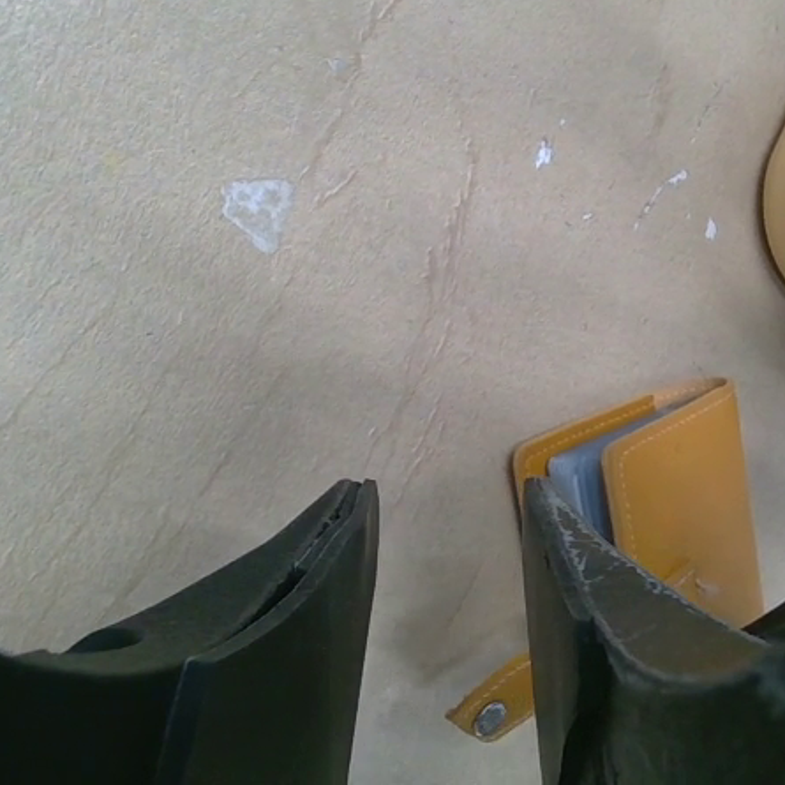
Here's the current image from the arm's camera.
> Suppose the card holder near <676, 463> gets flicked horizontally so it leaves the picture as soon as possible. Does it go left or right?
Right.
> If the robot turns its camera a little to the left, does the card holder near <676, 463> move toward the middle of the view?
No.
